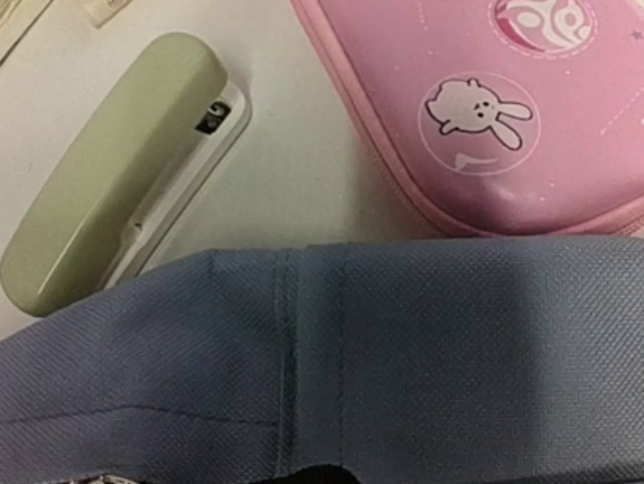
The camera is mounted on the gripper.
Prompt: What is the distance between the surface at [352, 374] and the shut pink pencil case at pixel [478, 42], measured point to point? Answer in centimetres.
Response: 9.8 cm

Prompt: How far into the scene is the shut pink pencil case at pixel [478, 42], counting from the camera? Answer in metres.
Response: 0.142 m

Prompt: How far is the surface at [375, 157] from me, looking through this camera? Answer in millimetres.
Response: 178 mm

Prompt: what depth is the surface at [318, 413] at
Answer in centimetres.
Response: 12.9 cm

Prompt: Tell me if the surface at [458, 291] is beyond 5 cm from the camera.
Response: Yes

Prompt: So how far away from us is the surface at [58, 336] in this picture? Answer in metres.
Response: 0.139 m

